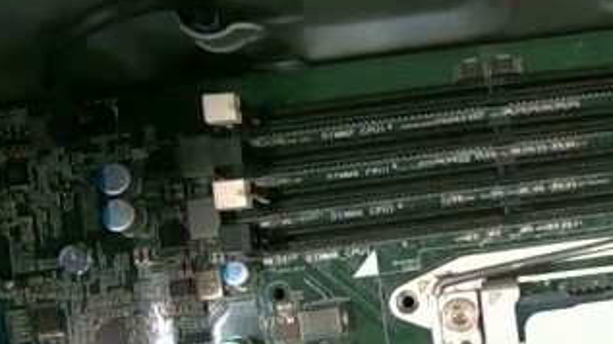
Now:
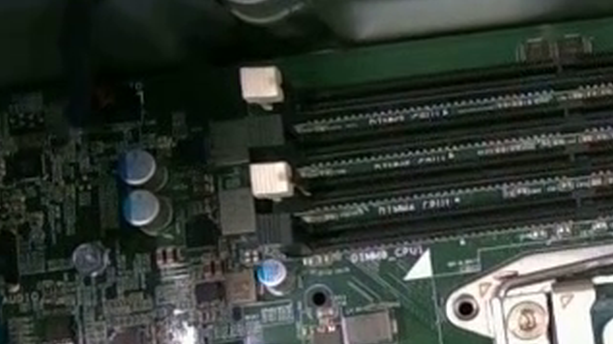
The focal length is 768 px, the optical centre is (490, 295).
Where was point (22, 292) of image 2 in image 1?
[16, 288]
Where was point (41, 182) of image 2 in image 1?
[29, 190]
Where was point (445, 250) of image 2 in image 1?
[390, 251]
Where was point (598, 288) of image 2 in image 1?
[522, 286]
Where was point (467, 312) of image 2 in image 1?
[408, 305]
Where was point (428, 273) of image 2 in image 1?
[374, 271]
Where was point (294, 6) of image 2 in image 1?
[250, 37]
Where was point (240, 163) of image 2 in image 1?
[206, 174]
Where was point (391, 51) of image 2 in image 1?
[341, 70]
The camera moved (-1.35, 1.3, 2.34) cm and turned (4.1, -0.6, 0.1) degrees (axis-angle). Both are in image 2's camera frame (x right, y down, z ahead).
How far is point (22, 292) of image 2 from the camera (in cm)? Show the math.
In image 1: (16, 288)
Lens distortion: small
Corrected for the turn = (16, 288) rotated by (-4.1, 0.6, -0.1) degrees = (26, 344)
Shift in y = 344 - 292 = 52 px
Pixels from centre = 344 - 295 = 49 px
Depth = (focal length · move down - pixels from centre · move ahead) / shift = (768 · 1.3 - 49 · 2.34) / 52 = (998.4 - 114.66) / 52 = 883.74 / 52 = 17.0 cm
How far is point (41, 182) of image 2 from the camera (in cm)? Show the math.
In image 1: (29, 190)
Lens distortion: small
Corrected for the turn = (29, 190) rotated by (-4.1, 0.6, -0.1) degrees = (43, 247)
Shift in y = 247 - 182 = 65 px
Pixels from centre = 247 - 295 = -48 px
Depth = (focal length · move down - pixels from centre · move ahead) / shift = (768 · 1.3 - (-48) · 2.34) / 65 = (998.4 - (-112.32)) / 65 = 1110.72 / 65 = 17.1 cm
